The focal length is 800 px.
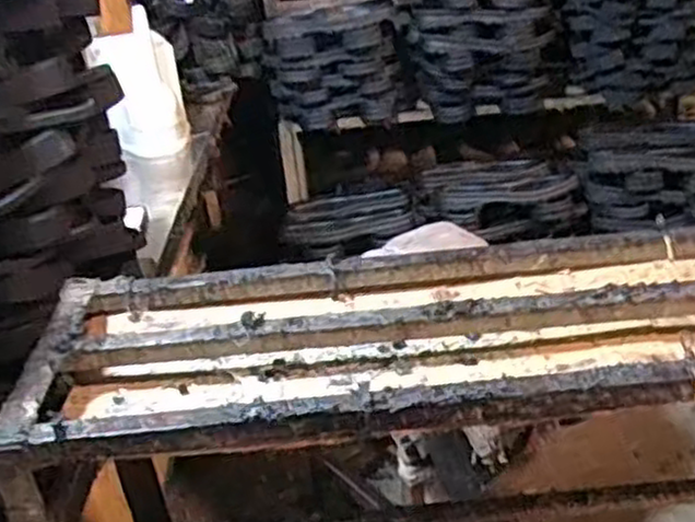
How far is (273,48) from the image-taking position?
1.85 m

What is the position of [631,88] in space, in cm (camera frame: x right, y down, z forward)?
(68.1, -41.3, 193.5)

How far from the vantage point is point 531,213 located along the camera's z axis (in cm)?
160.9

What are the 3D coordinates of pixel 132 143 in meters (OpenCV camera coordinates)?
(-0.380, -0.206, 1.421)

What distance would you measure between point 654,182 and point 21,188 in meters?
1.26

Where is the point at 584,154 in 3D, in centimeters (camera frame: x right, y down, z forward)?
(51.1, -22.8, 173.6)

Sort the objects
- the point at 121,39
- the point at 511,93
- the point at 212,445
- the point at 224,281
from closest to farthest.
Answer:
1. the point at 212,445
2. the point at 224,281
3. the point at 121,39
4. the point at 511,93

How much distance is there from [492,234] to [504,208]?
5.9 cm

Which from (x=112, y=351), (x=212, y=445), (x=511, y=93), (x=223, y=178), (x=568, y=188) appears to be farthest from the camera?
(x=223, y=178)

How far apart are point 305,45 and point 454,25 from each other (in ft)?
1.11

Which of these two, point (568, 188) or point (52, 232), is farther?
point (568, 188)

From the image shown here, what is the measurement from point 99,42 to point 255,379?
0.97 meters

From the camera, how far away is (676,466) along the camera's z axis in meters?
1.64

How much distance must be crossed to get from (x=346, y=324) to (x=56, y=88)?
38.1cm

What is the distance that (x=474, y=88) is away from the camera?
1.88 m

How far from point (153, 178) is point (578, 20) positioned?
3.455 ft

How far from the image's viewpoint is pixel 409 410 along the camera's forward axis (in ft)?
1.74

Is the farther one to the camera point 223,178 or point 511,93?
point 223,178

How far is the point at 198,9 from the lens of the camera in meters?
1.83

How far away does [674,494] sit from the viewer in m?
0.85

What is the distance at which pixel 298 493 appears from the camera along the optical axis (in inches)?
64.49

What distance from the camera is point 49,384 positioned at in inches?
22.97
